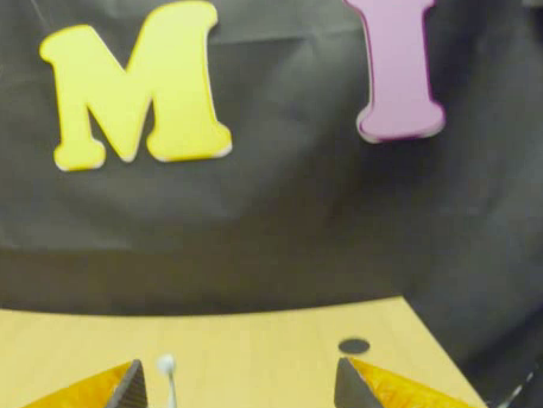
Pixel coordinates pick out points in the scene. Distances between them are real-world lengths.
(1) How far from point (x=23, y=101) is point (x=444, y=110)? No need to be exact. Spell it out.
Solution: seven hundred sixty-eight millimetres
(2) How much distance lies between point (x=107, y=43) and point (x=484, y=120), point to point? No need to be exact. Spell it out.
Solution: six hundred eighty-seven millimetres
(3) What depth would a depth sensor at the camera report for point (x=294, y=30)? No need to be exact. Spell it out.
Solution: five hundred sixty-four millimetres
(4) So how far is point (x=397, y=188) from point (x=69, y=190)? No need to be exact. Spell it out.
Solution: five hundred eighty-four millimetres
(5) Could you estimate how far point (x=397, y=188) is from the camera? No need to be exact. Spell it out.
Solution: six hundred twenty-nine millimetres
